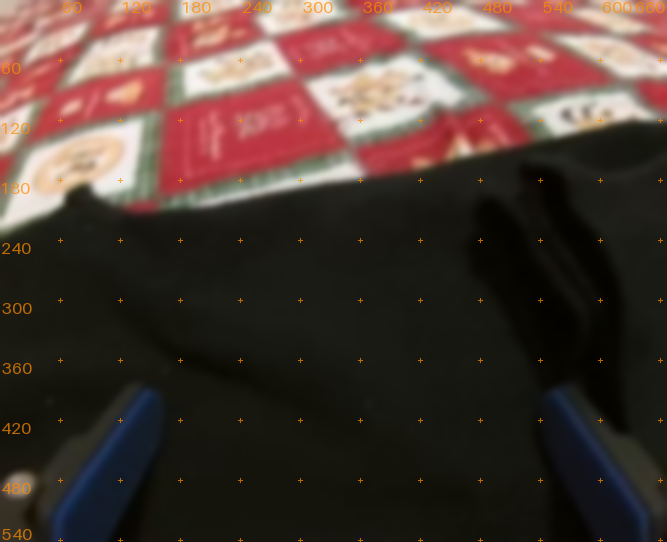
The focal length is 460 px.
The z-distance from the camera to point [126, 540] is 9.0 cm.
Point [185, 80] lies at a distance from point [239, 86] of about 5.0 cm.
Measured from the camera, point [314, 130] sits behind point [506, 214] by 8.8 cm.
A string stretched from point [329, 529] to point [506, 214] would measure 9.9 cm.
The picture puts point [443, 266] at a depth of 13.1 cm.
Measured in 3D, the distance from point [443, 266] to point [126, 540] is 11.5 cm.
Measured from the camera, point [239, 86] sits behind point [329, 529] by 17.3 cm.
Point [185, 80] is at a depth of 28.4 cm.
